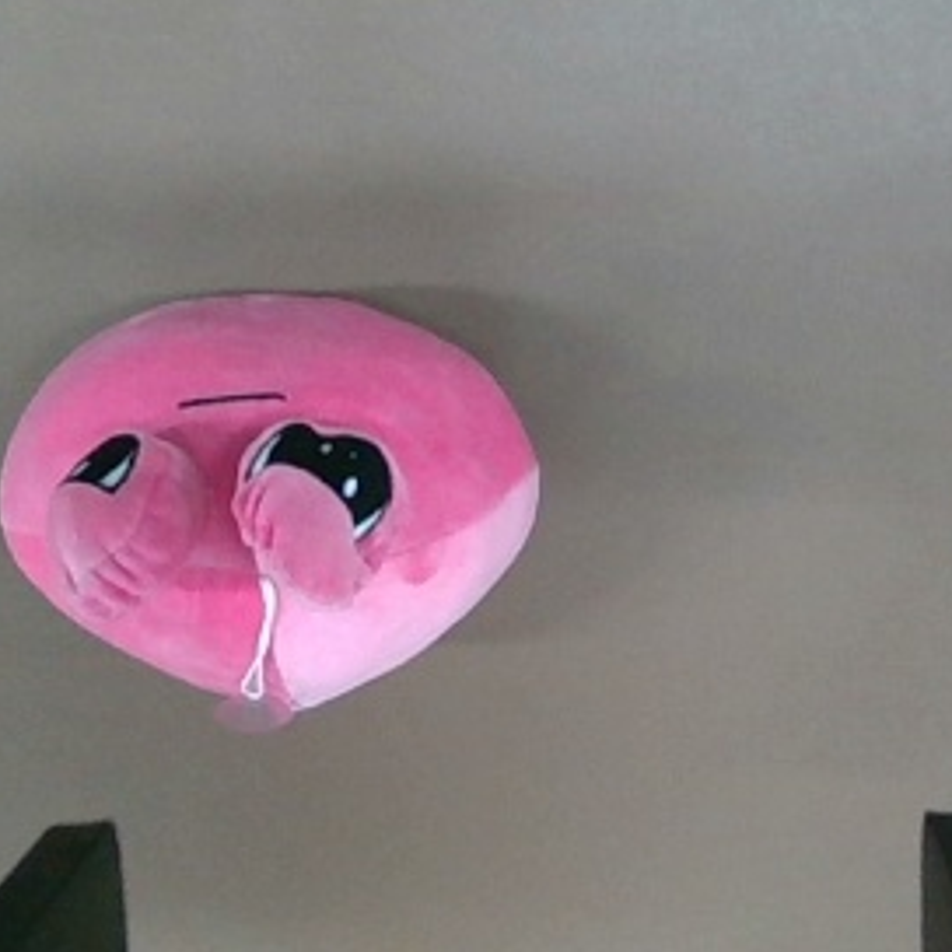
What's the actual width across the pink toy? I need it in centimetres. 16.3 cm
